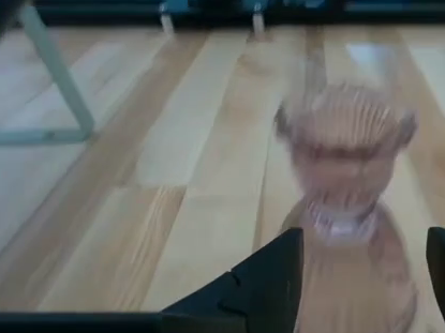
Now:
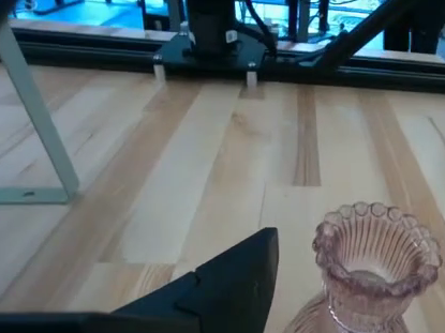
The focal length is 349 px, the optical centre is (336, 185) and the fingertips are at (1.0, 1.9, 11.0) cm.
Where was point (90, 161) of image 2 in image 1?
[105, 104]
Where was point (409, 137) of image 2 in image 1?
[423, 68]
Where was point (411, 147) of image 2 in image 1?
[425, 77]
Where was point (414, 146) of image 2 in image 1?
[429, 76]
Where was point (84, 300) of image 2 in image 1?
[104, 218]
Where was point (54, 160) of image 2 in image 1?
[71, 104]
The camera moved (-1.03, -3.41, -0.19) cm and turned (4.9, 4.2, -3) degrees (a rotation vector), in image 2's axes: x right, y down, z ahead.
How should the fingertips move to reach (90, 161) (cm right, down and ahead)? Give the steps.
In image 1: (105, 104)
Lens distortion: small
Without the rotation = (105, 104) rotated by (-4.9, -4.2, 3) degrees = (75, 119)
Parallax in y = 119 - 161 = -42 px
Pixels from centre = 119 - 185 = -66 px
Depth = (focal length · move down - pixels from centre · move ahead) / parallax = (349 · (-3.41) - (-66) · (-0.19)) / (-42) = (-1190.09 - 12.54) / (-42) = -1202.63 / (-42) = 28.6 cm
Right of the camera ≈ -20.4 cm
Down from the camera ≈ -2.0 cm
From the fingertips = (right, down, depth) - fingertips = (-20.4, -2.0, 28.6) - (1.0, 1.9, 11.0) = (-21.4, -3.9, 17.6) cm
Between the fingers? no
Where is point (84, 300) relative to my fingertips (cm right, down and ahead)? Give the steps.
In image 1: (104, 218)
Lens distortion: small
Without the rotation = (104, 218) rotated by (-4.9, -4.2, 3) degrees = (60, 237)
Parallax in y = 237 - 300 = -63 px
Pixels from centre = 237 - 185 = 52 px
Depth = (focal length · move down - pixels from centre · move ahead) / parallax = (349 · (-3.41) - 52 · (-0.19)) / (-63) = (-1190.09 - (-9.88)) / (-63) = -1180.21 / (-63) = 18.7 cm
Right of the camera ≈ -13.7 cm
Down from the camera ≈ 6.3 cm
From the fingertips = (right, down, depth) - fingertips = (-13.7, 6.3, 18.7) - (1.0, 1.9, 11.0) = (-14.7, 4.4, 7.7) cm
Between the fingers? no
